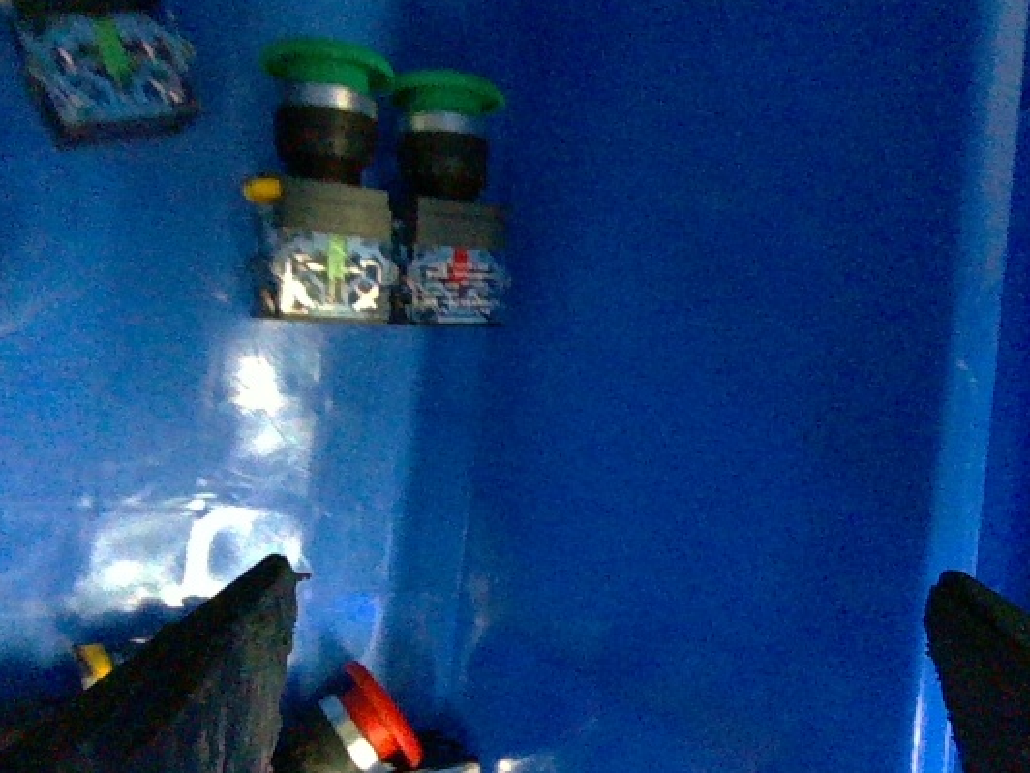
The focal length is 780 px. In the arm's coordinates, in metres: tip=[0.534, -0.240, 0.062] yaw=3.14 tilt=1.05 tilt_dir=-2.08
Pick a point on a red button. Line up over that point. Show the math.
Red button: at (374, 717)
Where the gripper would land: (184, 628)
Gap right in the picture: about 0.051 m
Gap up in the picture: about -0.023 m
Picture right, in the arm's axes = (cos(yaw), sin(yaw)) = (cos(3.14), sin(3.14)) = (-1.000, 0.002)
Picture up, in the arm's axes = (-sin(yaw), cos(yaw)) = (-0.002, -1.000)
Move = gap right * picture right + gap up * picture up = 0.051 * (-1.000, 0.002) + (-0.023) * (-0.002, -1.000) = (-0.051, 0.023) m
New position = tip + move = (0.534, -0.240) + (-0.051, 0.023) = (0.483, -0.217) m
Length of the move = sqrt((-0.051)^2 + 0.023^2) = 0.056 m
Already lined up (within 0.02 m)? 0.056 >= 0.02, so no
